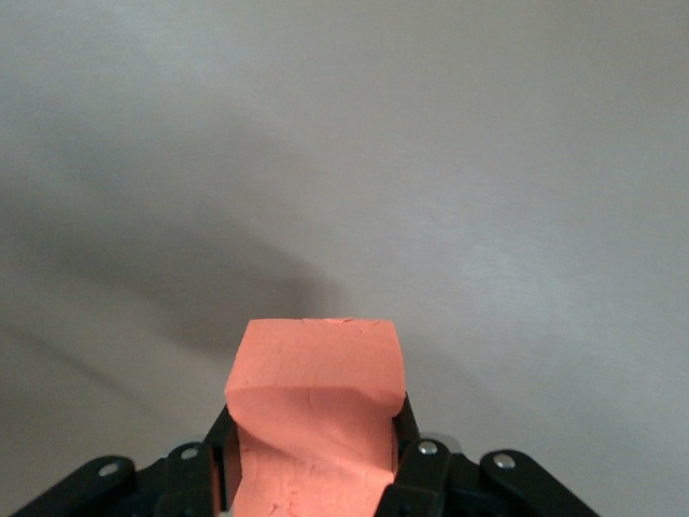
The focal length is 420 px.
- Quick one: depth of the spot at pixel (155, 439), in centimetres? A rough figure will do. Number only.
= 25
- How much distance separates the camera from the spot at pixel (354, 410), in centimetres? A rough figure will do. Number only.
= 14
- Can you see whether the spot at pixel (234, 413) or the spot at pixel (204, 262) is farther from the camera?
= spot at pixel (204, 262)
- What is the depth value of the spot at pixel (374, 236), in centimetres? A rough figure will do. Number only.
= 24
